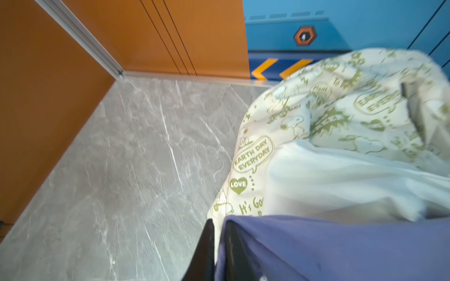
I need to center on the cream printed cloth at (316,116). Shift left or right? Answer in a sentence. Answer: Pretty sure it's right.
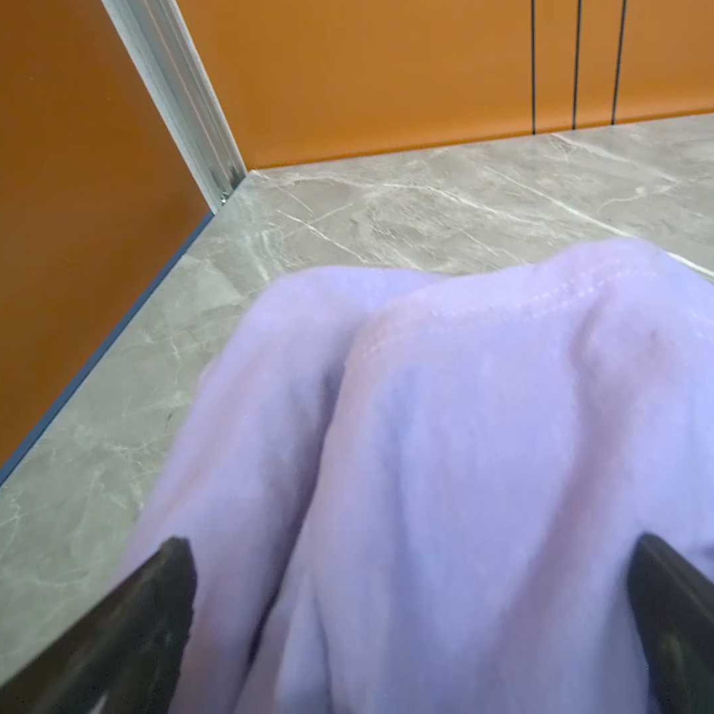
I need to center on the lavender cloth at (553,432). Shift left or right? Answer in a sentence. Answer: Pretty sure it's right.
